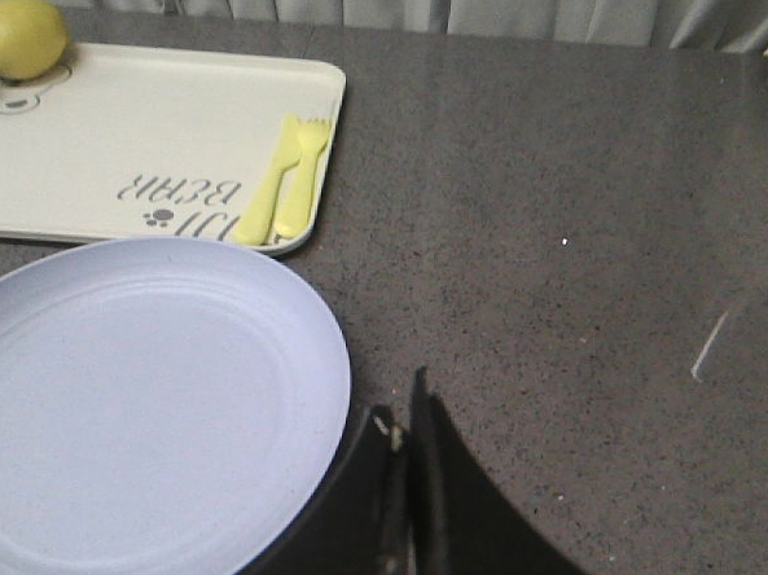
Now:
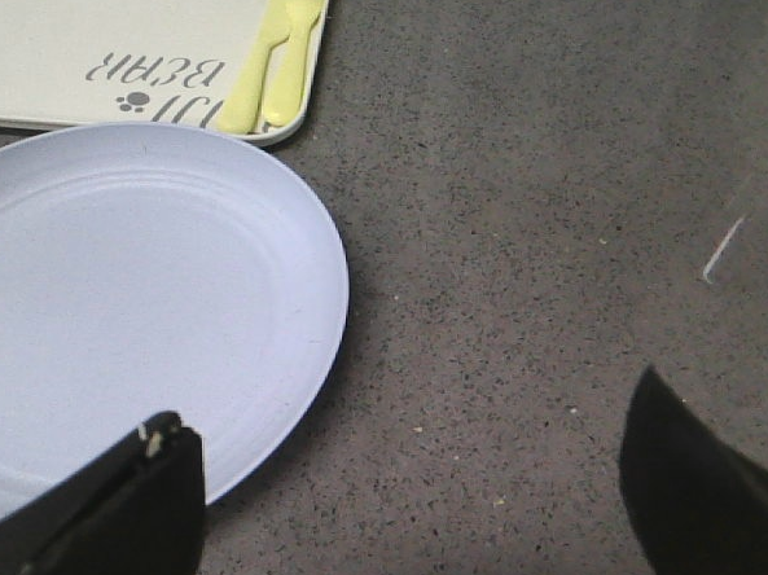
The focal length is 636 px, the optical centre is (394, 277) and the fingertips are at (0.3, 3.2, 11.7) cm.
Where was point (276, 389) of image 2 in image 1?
[282, 478]
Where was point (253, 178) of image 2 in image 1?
[265, 284]
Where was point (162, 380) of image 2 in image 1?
[177, 469]
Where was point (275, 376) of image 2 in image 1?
[281, 465]
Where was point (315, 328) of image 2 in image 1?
[319, 420]
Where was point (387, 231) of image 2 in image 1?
[386, 330]
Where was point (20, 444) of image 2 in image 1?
[42, 530]
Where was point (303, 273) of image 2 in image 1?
[309, 370]
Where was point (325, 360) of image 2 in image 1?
[328, 450]
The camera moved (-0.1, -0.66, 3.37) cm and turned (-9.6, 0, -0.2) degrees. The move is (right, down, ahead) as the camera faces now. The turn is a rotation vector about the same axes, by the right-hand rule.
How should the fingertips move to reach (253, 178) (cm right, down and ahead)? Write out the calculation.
In image 1: (265, 284)
Lens distortion: small
Without the rotation = (265, 284) rotated by (9.6, 0, 0.2) degrees = (264, 176)
Shift in x = 264 - 253 = 11 px
Pixels from centre = 264 - 394 = -130 px
Depth = (focal length × move right - pixels from centre × move ahead) / shift = (636 × (-0.1) - (-130) × 3.37) / 11 = (-63.6 - (-438.1)) / 11 = 374.5 / 11 = 34.0 cm
Right of the camera = (x - centre x) × depth / focal length = (253 - 394) × 34.0 / 636 = -7.5 cm
Down from the camera = (y - centre y) × depth / focal length = (178 - 277) × 34.0 / 636 = -5.3 cm
From the fingertips = (right, down, depth) - fingertips = (-7.5, -5.3, 34.0) - (0.3, 3.2, 11.7) = (-7.8, -8.5, 22.3) cm
Between the fingers? no
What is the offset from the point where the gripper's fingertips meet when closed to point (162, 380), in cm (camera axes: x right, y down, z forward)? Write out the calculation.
In image 1: (177, 469)
Lens distortion: small
Without the rotation = (177, 469) rotated by (9.6, 0, 0.2) degrees = (184, 357)
Shift in y = 357 - 380 = -23 px
Pixels from centre = 357 - 277 = 80 px
Depth = (focal length × move down - pixels from centre × move ahead) / shift = (636 × (-0.66) - 80 × 3.37) / (-23) = (-419.76 - 269.6) / (-23) = -689.36 / (-23) = 30.0 cm
Right of the camera = (x - centre x) × depth / focal length = (162 - 394) × 30.0 / 636 = -10.9 cm
Down from the camera = (y - centre y) × depth / focal length = (380 - 277) × 30.0 / 636 = 4.9 cm
From the fingertips = (right, down, depth) - fingertips = (-10.9, 4.9, 30.0) - (0.3, 3.2, 11.7) = (-11.2, 1.7, 18.3) cm
Between the fingers? no
